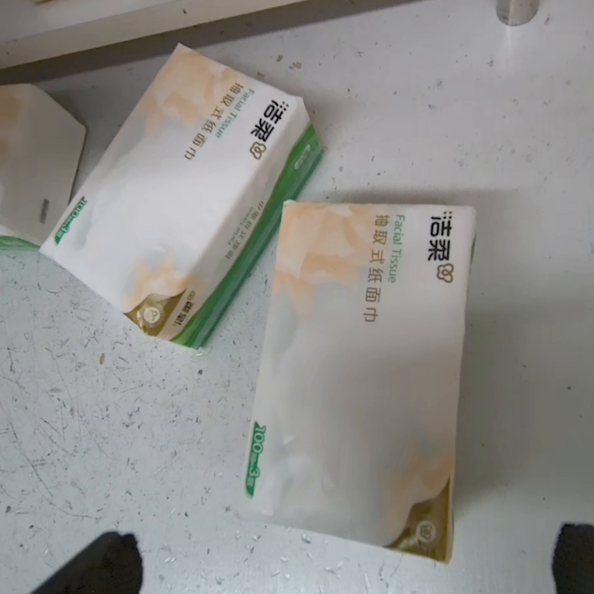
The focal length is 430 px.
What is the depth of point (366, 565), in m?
0.22
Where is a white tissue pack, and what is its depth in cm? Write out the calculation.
Position in the image: (351, 446)
Edge pixels: (259, 369), (458, 384)
Size in pixels = √((458 - 259)² + (384 - 369)²) = 200 px
True size ≈ 8.5 cm
Depth = focal length · true size / size in pixels = 430 · 8.5 / 200 = 18.3 cm
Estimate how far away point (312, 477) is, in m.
0.18
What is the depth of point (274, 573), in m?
0.22
